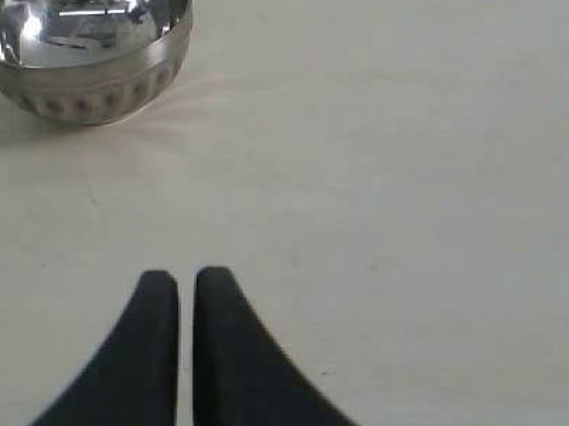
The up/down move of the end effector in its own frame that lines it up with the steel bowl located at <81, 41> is 3.6 cm down.
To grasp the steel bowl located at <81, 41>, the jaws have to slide left.
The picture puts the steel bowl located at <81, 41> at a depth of 47.7 cm.
